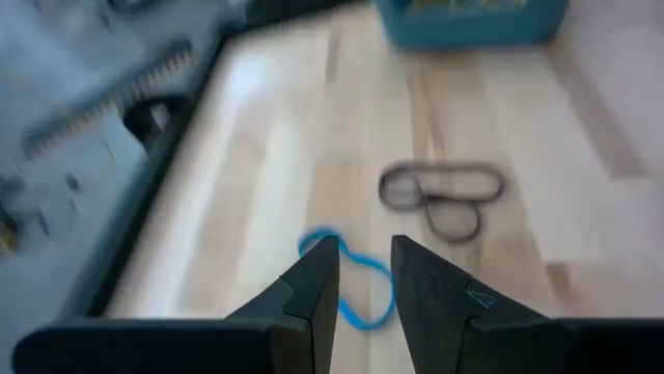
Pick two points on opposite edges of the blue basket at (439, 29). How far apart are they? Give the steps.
Real span ≈ 13.0 cm
Edge pixels: (384, 24), (559, 24)
Span in pixels = 559 − 384 = 175 px
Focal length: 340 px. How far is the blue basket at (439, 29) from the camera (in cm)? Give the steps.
Distance = focal length × real span ÷ span in pixels = 340 × 13.0 ÷ 175 = 25.3 cm
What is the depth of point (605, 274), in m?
0.154
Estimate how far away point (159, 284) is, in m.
0.233
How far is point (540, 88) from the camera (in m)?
0.230
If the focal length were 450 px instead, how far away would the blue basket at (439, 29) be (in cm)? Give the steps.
Distance = focal length × real span ÷ span in pixels = 450 × 13.0 ÷ 175 = 33.4 cm
